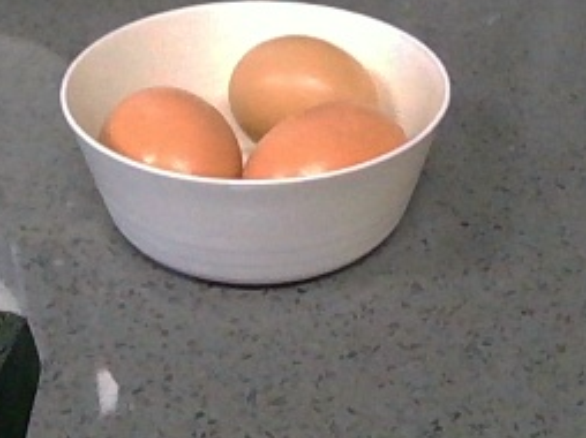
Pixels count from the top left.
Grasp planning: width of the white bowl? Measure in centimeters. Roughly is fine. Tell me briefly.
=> The real width of the white bowl is roughly 10 centimeters.
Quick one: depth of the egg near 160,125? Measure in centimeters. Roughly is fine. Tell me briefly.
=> Seen from the camera, the egg near 160,125 lies at a depth of 27 centimeters.
